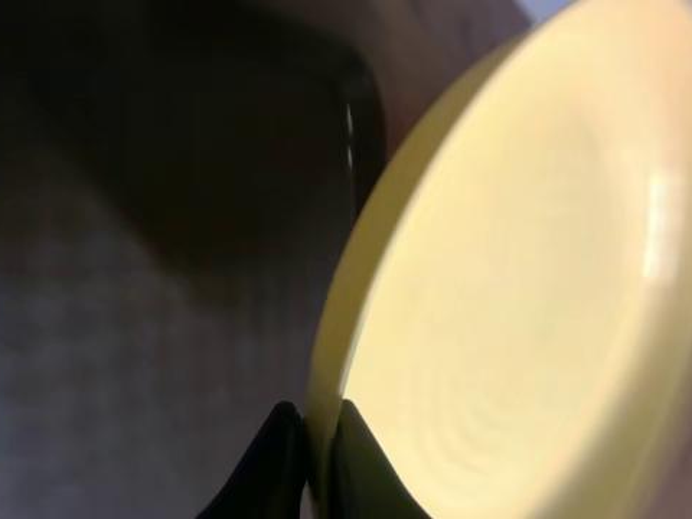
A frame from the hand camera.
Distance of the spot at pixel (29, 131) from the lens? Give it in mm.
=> 142
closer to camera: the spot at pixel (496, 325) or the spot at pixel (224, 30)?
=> spot at pixel (496, 325)
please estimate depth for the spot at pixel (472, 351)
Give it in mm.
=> 127
